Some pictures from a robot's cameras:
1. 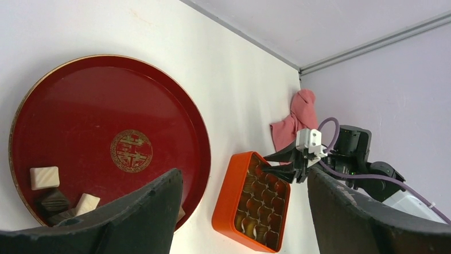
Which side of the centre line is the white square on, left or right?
left

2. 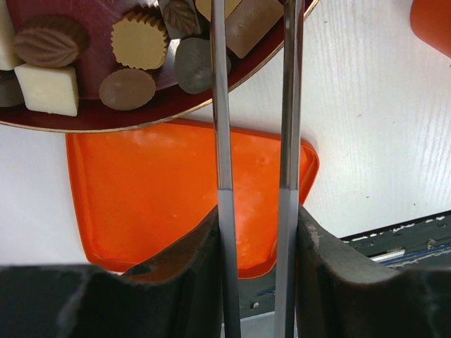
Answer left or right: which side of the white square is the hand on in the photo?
right

